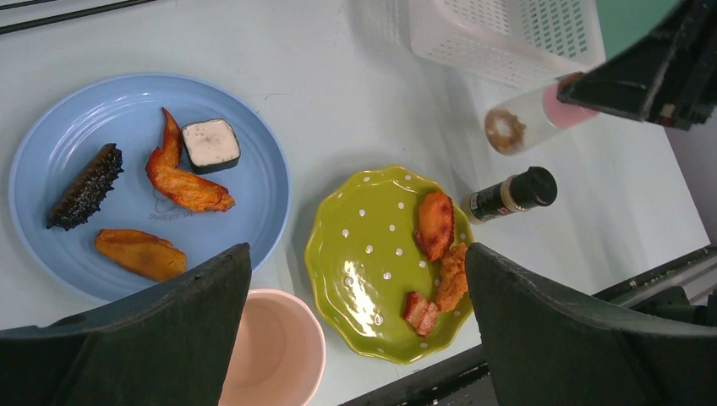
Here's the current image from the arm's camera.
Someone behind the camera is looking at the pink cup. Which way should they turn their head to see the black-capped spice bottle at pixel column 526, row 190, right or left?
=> right
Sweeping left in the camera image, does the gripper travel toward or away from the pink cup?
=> toward
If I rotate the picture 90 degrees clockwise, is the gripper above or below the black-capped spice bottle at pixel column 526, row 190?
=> above
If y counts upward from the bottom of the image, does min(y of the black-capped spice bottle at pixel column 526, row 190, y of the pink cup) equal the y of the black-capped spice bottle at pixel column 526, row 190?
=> no
